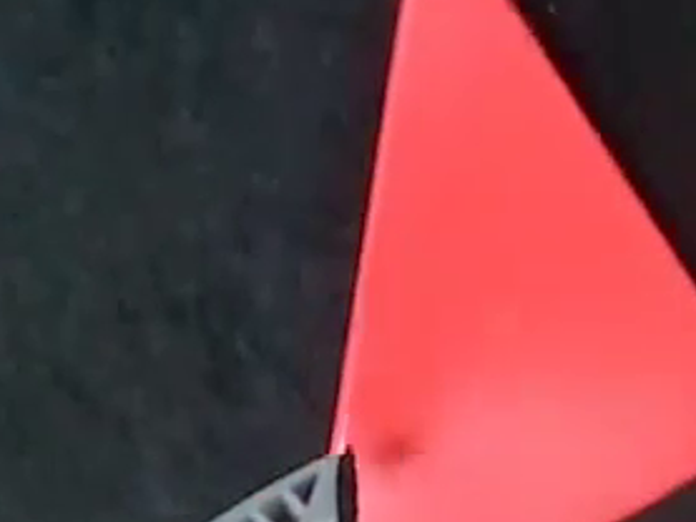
The camera sees the flat red triangle at (516, 262) at a depth of 12.5 centimeters.
The camera is separated from the point at (131, 390) by 13.4 centimeters.
The photo places the black desk at (11, 106) at a depth of 12.4 centimeters.
Looking through the camera, the point at (162, 186) is about 12.6 centimeters away.
The Euclidean distance from the flat red triangle at (516, 262) to the black desk at (11, 106) measures 5.6 centimeters.
The real-world distance between the point at (162, 186) and the point at (606, 43) is approximately 5.0 centimeters.
The segment joining the point at (84, 327) and the point at (159, 287) has a length of 1.0 centimeters.
